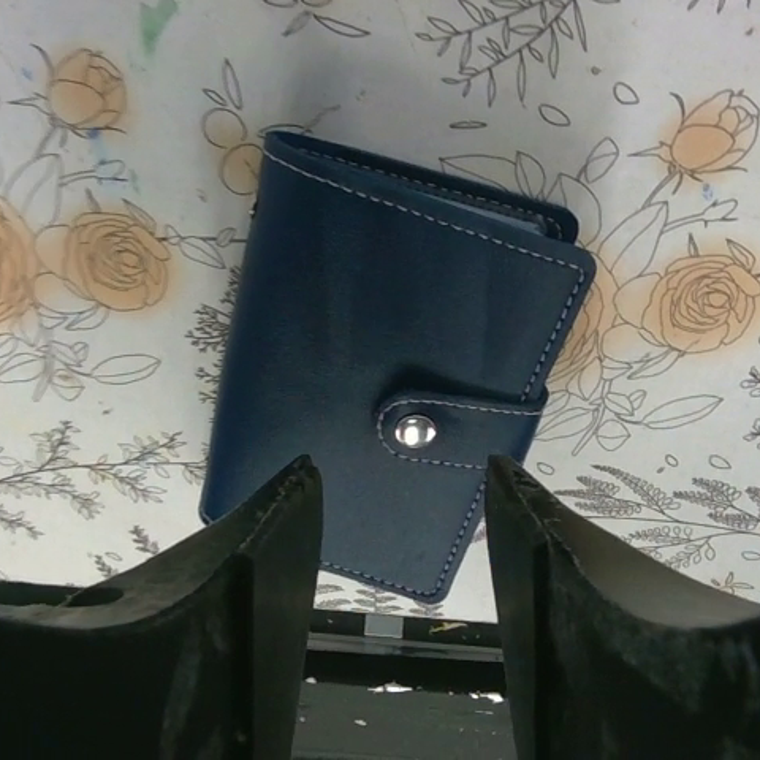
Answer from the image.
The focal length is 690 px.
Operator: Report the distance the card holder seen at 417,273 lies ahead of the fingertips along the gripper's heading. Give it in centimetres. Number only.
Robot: 3.4
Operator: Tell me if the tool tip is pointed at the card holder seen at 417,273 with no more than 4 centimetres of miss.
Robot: Yes
